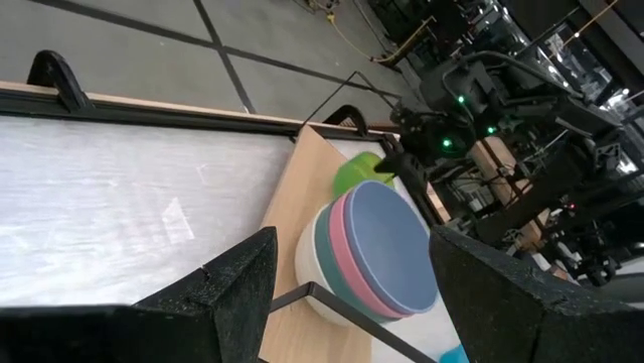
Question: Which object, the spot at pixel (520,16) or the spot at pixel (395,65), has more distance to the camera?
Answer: spot at pixel (395,65)

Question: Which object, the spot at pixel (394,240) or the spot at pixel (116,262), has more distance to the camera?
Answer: spot at pixel (394,240)

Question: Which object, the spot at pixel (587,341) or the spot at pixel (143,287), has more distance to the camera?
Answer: spot at pixel (143,287)

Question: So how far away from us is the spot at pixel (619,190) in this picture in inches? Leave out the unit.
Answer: 21.2

